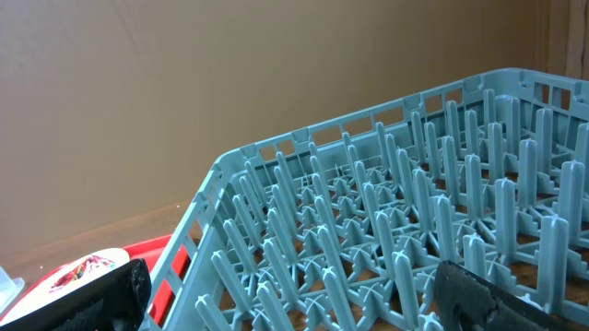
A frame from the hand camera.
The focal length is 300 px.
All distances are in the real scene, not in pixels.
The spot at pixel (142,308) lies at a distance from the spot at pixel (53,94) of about 65 cm.
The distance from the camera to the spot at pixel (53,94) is 56 cm.
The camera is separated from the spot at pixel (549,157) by 36 cm.
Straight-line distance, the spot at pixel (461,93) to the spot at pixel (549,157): 17 cm.
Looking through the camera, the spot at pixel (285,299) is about 31 cm away.
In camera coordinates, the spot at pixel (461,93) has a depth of 48 cm.
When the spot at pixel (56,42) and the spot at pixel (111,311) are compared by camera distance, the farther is the spot at pixel (56,42).
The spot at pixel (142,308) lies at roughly 9 cm from the camera.
